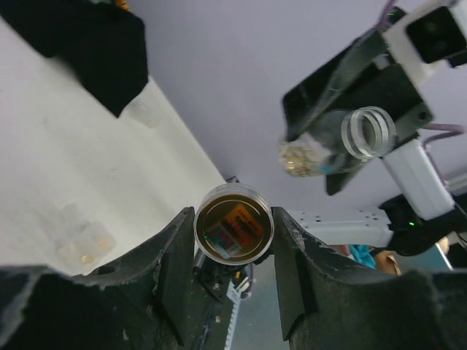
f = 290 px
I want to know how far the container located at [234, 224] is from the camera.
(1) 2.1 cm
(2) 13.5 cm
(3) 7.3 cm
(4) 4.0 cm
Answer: (2) 13.5 cm
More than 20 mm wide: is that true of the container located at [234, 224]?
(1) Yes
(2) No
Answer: (1) Yes
